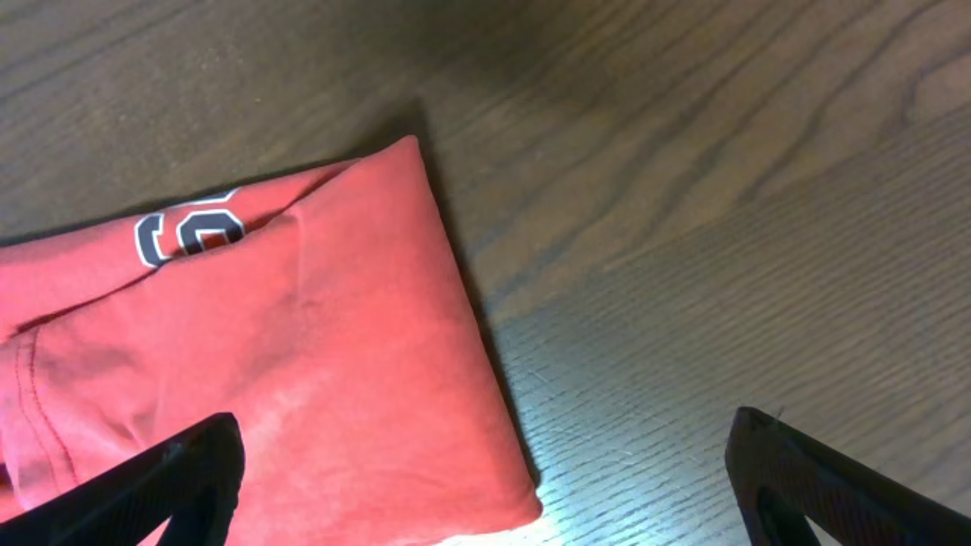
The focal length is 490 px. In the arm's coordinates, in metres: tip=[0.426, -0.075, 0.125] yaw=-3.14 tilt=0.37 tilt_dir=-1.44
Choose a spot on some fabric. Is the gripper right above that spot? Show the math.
Fabric: pixel (298, 326)
Going straight down, the gripper lands at: (496, 327)
Offset right in the image ≈ -0.079 m
Offset up in the image ≈ 0.005 m
Image right, in the arm's axes = (cos(yaw), sin(yaw)) = (cos(-3.14), sin(-3.14)) = (-1.000, -0.002)
Image up, in the arm's axes = (-sin(yaw), cos(yaw)) = (0.002, -1.000)
Move = offset right × image right + offset up × image up = -0.079 × (-1.000, -0.002) + 0.005 × (0.002, -1.000) = (0.079, -0.005) m
Goal = tip + move = (0.426, -0.075) + (0.079, -0.005) = (0.505, -0.080) m
Length of the move = √(0.079² + (-0.005)²) = 0.079 m
Lined up (within 0.02 m)? 0.079 ≥ 0.02, so no
